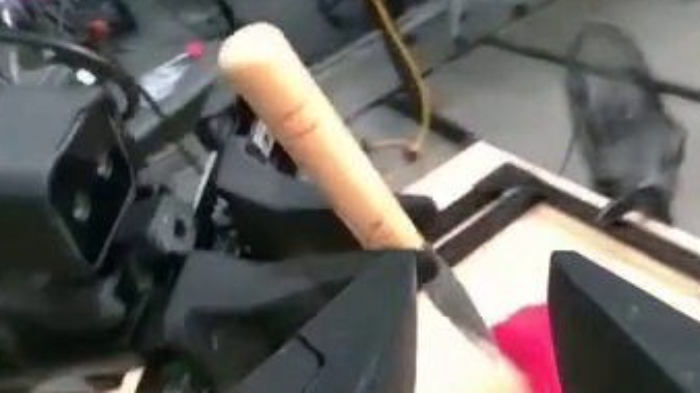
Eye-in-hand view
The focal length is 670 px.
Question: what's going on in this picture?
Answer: a blurry close-up of black robot parts and gripper jaws near a wooden-handled tool with a metal end, over a pale surface with something pinkish-red on it.

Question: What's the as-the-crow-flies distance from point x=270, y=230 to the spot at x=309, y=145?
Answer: 7.4 centimeters

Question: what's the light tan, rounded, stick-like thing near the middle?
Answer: a wooden handle of a tool

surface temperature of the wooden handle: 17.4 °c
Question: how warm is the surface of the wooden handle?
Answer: the wooden handle's surface is at 17.4 °c.

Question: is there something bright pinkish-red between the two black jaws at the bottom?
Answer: yes, there's a bright pinkish-red thing there.

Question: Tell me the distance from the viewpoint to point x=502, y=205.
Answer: 80.1 centimeters

